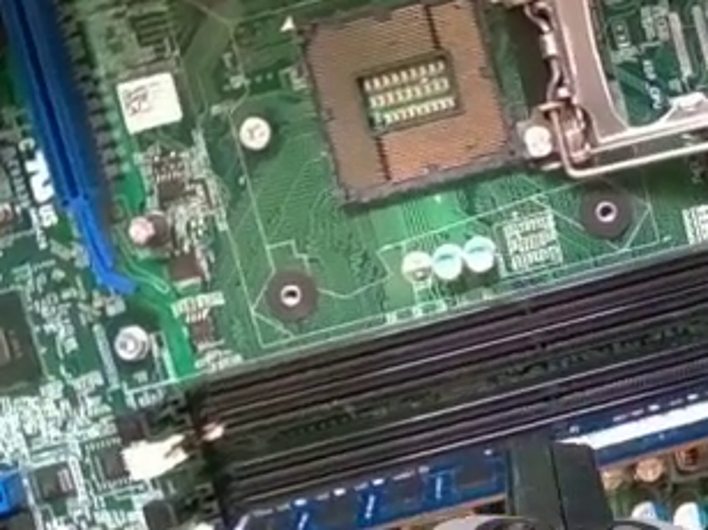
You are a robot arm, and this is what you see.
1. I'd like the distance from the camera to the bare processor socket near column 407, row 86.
About 0.208m.
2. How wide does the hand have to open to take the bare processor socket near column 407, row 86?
About 0.040m.
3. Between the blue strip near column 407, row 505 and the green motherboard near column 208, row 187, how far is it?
About 0.084m.
